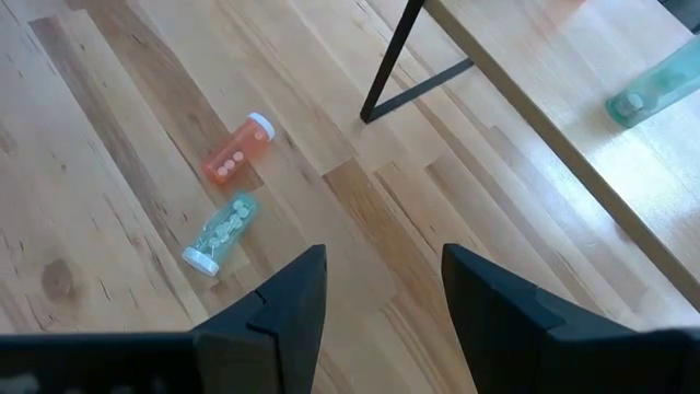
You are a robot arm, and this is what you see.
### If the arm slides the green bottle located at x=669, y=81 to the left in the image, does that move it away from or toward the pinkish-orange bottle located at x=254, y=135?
toward

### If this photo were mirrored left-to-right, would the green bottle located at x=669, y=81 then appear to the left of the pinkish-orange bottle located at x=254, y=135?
yes

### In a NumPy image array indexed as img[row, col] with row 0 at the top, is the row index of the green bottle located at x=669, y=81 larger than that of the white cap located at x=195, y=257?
no

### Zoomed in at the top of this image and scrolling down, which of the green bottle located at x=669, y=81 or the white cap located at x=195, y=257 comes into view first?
the green bottle

